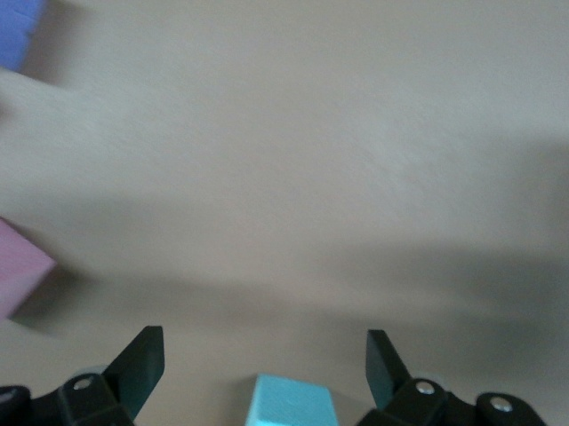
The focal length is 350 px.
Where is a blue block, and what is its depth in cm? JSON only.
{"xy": [283, 401], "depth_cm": 24.1}
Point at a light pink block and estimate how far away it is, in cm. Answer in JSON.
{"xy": [24, 265], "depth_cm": 23.8}
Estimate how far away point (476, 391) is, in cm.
29.1
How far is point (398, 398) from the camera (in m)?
0.100
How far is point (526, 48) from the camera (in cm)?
26.2
